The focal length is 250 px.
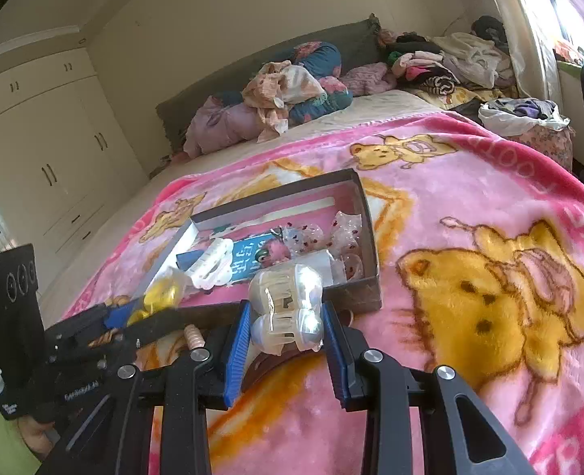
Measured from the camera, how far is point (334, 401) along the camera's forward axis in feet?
0.474

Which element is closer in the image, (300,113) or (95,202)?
(300,113)

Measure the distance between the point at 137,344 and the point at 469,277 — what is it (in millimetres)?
260

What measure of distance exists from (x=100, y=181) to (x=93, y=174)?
125 mm

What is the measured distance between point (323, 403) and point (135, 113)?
122.30 inches

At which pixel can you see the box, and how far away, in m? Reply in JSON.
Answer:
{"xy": [369, 240], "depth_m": 0.217}

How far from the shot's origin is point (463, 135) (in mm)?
372

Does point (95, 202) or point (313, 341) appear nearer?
point (313, 341)

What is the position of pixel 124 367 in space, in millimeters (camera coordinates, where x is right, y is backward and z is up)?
(-57, -62, -44)

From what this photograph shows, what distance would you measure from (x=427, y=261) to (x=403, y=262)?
0.080 feet

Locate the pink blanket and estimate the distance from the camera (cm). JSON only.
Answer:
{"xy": [491, 288], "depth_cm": 15.3}

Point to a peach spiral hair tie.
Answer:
[193, 337]

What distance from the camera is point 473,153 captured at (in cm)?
32.9

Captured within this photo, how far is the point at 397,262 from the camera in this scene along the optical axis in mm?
224

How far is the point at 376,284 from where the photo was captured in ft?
0.575

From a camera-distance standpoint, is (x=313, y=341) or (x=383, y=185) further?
(x=383, y=185)

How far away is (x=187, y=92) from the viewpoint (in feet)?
6.234

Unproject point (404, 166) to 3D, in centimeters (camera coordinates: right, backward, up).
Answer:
(19.0, -37.9, 12.2)

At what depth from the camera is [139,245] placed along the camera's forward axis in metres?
0.547

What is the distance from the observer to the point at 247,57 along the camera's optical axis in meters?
1.724
